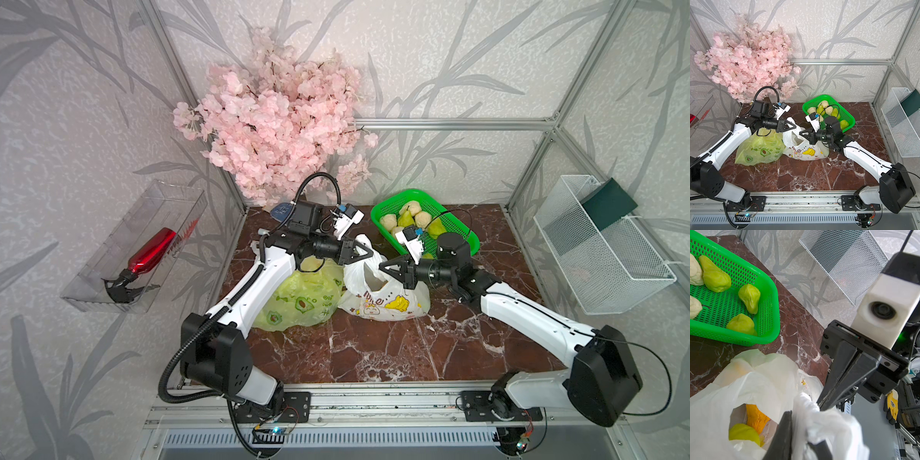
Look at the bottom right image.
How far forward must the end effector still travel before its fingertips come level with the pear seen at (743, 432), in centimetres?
8.3 cm more.

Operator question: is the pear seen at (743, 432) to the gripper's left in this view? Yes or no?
yes

